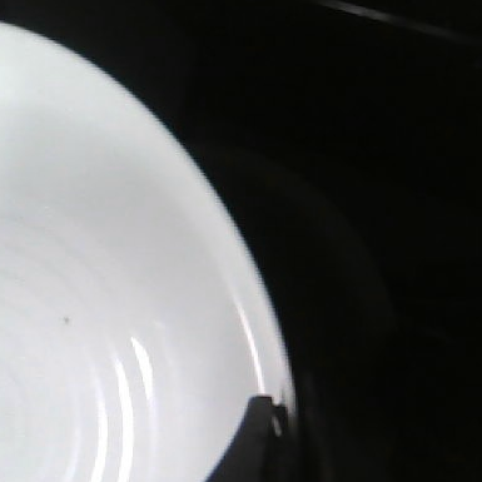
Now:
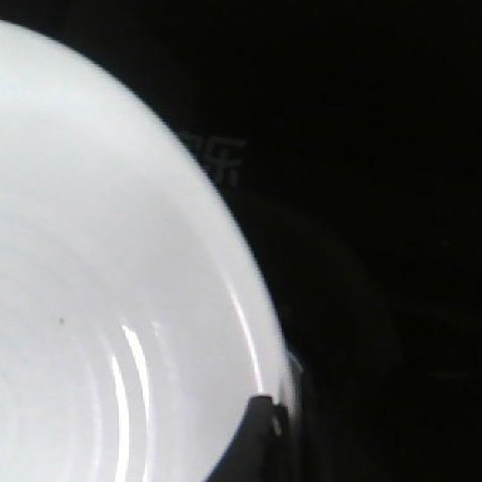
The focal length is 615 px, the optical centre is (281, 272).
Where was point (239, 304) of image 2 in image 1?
moved
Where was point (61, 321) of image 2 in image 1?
moved
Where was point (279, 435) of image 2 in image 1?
on the gripper
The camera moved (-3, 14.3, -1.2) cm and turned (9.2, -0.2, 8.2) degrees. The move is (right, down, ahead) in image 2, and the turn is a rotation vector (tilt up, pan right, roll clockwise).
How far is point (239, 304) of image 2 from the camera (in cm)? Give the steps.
Match in image 1: it moved, so can't triangulate
Estimated depth ~ 11.3 cm
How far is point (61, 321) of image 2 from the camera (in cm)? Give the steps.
Match in image 1: it moved, so can't triangulate
Estimated depth ~ 12.6 cm
